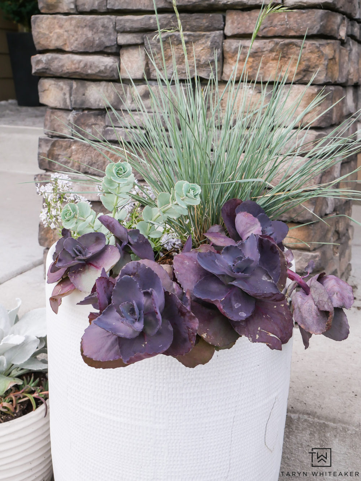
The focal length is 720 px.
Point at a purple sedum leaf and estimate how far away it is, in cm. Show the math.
Location: (179, 325)
Opposite edges: (174, 294), (184, 354)
Apparent size = √((184 - 174)² + (354 - 294)²) = 61 px
Physical size ≈ 7.9 cm
Depth = focal length · physical size / apparent size = 720 · 7.9 / 61 = 93.2 cm
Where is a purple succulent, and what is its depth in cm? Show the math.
Location: (238, 291)
Opposite edges: (191, 251), (291, 336)
Apparent size = √((291 - 191)² + (336 - 251)²) = 131 px
Physical size ≈ 17.5 cm
Depth = focal length · physical size / apparent size = 720 · 17.5 / 131 = 96.2 cm
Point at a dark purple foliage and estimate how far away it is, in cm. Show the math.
Location: (140, 320)
Opposite edges: (86, 362), (175, 289)
Apparent size = √((175 - 86)² + (362 - 289)²) = 115 px
Physical size ≈ 14.7 cm
Depth = focal length · physical size / apparent size = 720 · 14.7 / 115 = 92.0 cm
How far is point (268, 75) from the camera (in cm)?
180.6
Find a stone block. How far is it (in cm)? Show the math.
Location: (288, 56)
Opposite edges: (224, 56), (347, 63)
Apparent size = √((347 - 224)² + (63 - 56)²) = 123 px
Physical size ≈ 30.3 cm
Depth = focal length · physical size / apparent size = 720 · 30.3 / 123 = 177.4 cm
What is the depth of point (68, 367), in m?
1.085
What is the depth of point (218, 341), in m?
0.954
